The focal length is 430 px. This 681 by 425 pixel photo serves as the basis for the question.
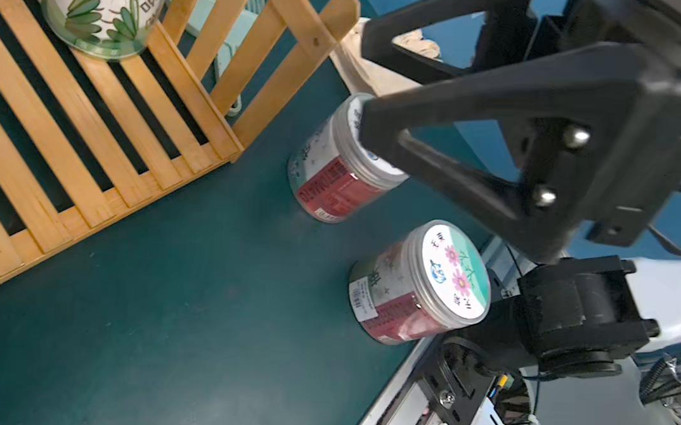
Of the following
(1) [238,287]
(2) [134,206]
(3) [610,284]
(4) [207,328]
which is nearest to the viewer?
(2) [134,206]

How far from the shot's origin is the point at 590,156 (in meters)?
0.145

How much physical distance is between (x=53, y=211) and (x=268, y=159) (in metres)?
0.197

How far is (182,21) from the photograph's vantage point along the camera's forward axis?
33.1cm

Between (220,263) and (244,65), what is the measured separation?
145 millimetres

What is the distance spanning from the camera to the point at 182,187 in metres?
0.322

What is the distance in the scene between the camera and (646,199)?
0.154 metres

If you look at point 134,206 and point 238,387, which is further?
point 238,387

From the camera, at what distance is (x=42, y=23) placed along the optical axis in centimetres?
28.4

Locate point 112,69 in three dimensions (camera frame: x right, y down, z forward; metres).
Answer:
(-0.180, -0.105, 0.307)

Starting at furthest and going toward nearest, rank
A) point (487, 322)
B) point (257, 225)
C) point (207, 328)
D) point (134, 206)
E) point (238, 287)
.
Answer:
point (487, 322)
point (257, 225)
point (238, 287)
point (207, 328)
point (134, 206)

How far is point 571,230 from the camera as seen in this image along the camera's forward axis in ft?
0.527

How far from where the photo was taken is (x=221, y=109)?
1.148 ft

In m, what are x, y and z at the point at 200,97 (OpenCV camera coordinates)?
(-0.120, -0.090, 0.341)

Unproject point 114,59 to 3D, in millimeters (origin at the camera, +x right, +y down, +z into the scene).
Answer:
(-175, -110, 301)

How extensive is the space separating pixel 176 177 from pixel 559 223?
0.790 feet

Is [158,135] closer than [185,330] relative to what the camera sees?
No

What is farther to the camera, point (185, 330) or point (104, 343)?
point (185, 330)

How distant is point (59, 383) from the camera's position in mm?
223

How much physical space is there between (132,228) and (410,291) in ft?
0.714

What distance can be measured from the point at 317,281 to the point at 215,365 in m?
0.118

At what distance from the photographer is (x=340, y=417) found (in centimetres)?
34.5
